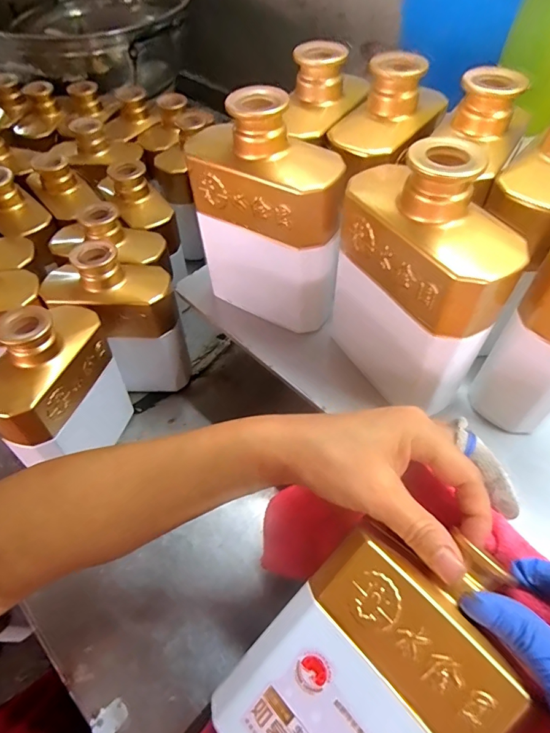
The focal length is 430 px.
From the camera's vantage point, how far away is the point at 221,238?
33.6 cm

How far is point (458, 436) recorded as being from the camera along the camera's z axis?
9.85 inches

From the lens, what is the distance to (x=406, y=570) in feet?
0.716

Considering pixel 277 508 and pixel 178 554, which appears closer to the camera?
pixel 277 508

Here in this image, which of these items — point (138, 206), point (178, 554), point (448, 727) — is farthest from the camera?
point (138, 206)

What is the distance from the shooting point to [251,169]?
0.896 ft

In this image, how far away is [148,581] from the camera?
13.90 inches

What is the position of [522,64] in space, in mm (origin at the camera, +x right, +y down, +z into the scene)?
(203, -249, 351)

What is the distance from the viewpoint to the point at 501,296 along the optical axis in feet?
0.748

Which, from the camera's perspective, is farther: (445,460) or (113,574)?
(113,574)

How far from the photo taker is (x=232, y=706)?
229 millimetres

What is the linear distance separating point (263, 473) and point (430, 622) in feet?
0.359

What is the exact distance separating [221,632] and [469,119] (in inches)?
15.81

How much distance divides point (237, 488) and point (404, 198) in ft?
0.619

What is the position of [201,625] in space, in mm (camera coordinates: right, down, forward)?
(-57, 201, 331)

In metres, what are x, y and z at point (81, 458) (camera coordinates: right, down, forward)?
(-0.116, 0.055, 0.255)

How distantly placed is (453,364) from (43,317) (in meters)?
0.287

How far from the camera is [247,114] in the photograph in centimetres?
25.5

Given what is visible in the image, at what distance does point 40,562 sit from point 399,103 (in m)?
0.365

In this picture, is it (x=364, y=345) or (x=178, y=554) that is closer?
(x=364, y=345)

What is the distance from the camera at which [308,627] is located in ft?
0.739

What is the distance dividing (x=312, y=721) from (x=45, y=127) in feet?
2.194

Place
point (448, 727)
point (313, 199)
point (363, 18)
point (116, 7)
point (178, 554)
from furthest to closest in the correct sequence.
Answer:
point (116, 7)
point (363, 18)
point (178, 554)
point (313, 199)
point (448, 727)
